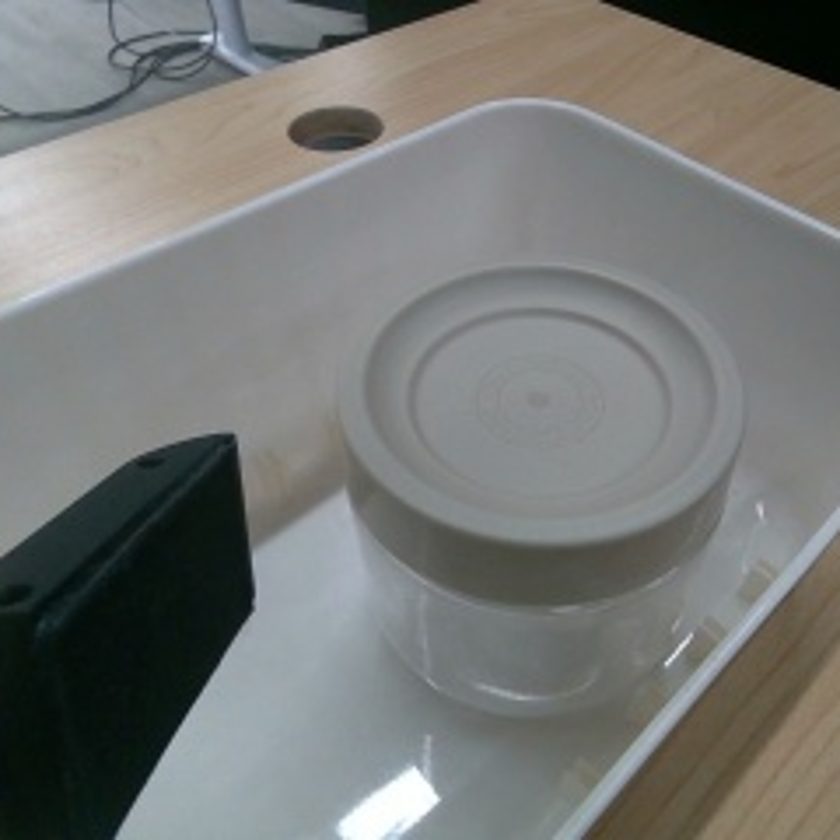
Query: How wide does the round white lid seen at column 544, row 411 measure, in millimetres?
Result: Approx. 72 millimetres.
